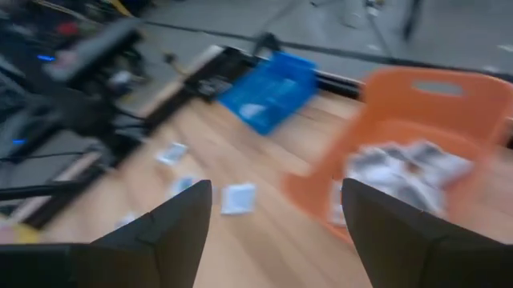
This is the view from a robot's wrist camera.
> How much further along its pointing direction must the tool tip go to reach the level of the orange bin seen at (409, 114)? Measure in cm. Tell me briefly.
Around 21.9 cm forward.
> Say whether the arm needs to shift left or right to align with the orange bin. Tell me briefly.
Right.
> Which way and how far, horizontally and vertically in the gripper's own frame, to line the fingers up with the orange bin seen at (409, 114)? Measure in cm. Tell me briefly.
Move the gripper 18.3 cm right and 2.1 cm down.
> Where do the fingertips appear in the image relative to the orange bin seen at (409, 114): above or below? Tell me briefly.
The fingertips appear below the orange bin seen at (409, 114) in the image.
